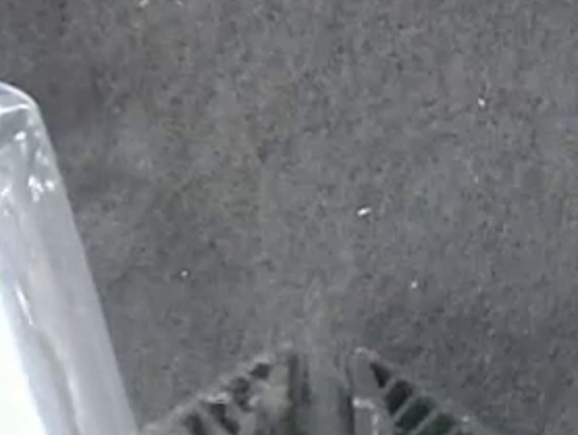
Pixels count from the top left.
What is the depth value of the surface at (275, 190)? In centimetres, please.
15.9 centimetres
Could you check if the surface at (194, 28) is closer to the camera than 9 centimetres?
no
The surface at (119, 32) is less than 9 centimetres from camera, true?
no
